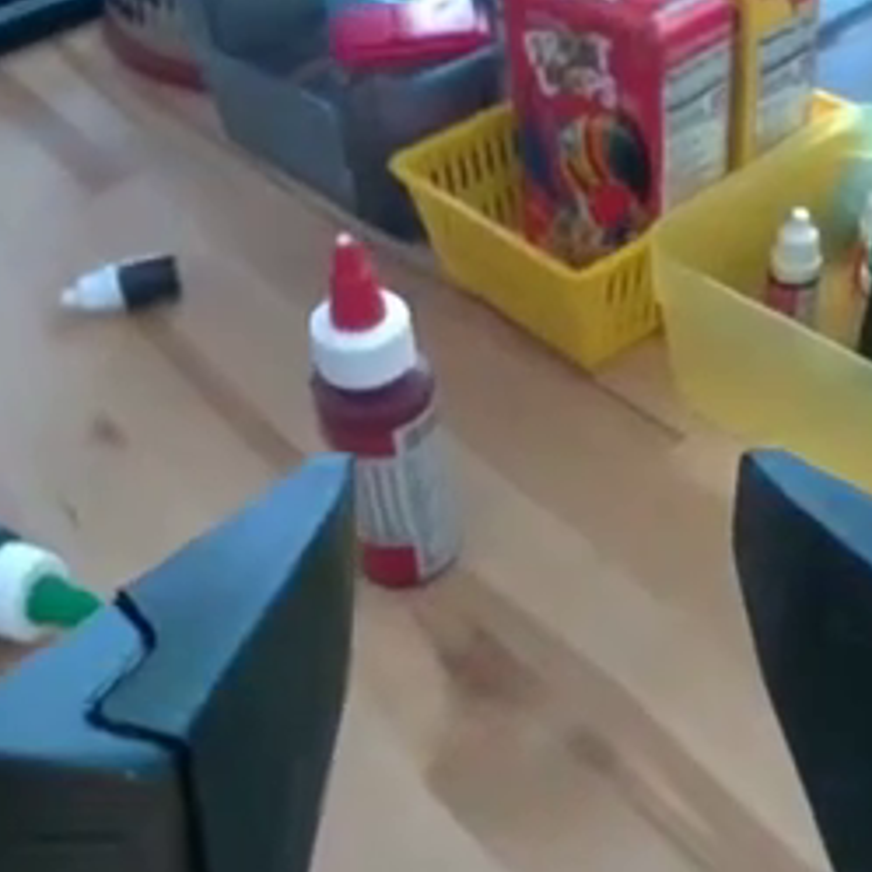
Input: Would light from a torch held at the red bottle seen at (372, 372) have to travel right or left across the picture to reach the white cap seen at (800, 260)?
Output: Right
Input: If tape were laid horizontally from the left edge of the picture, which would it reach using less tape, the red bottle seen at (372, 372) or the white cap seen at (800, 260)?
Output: The red bottle
